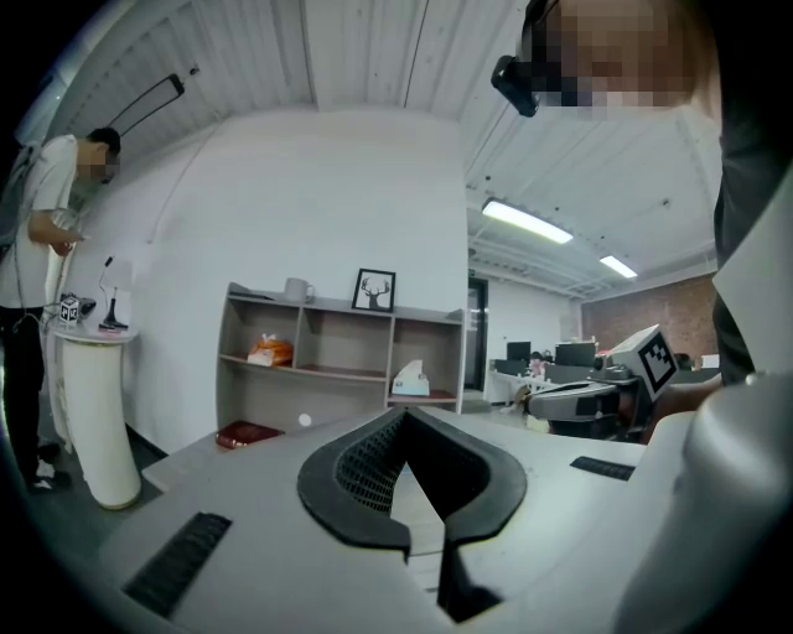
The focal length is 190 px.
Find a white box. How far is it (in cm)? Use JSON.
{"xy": [409, 380], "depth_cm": 65.2}
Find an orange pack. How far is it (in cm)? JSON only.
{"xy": [267, 353], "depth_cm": 52.8}
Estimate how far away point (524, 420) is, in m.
2.589
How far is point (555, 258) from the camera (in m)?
2.785
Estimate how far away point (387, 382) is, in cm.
59.1
